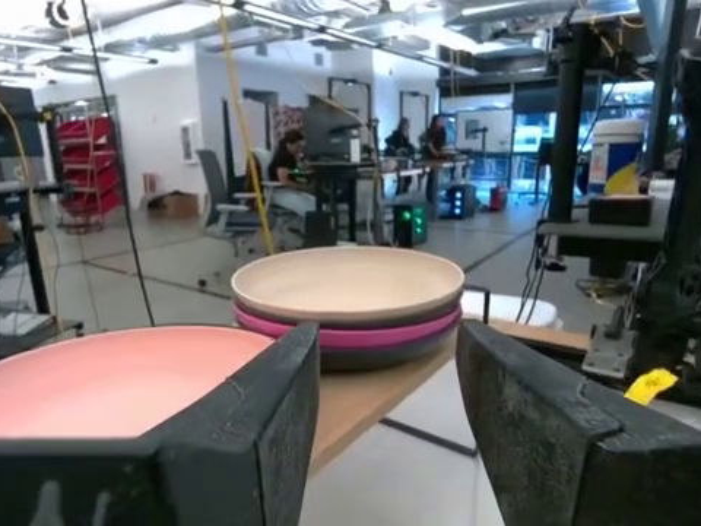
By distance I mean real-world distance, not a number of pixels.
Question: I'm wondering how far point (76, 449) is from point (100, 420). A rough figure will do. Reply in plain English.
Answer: The distance is about 31 centimetres.

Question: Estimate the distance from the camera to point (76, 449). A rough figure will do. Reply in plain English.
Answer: 4 centimetres, roughly.

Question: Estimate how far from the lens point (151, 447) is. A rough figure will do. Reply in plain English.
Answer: Close to 4 centimetres.

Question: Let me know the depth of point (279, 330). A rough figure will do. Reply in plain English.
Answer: I'd estimate 35 centimetres.

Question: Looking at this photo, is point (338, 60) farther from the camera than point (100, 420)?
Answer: yes

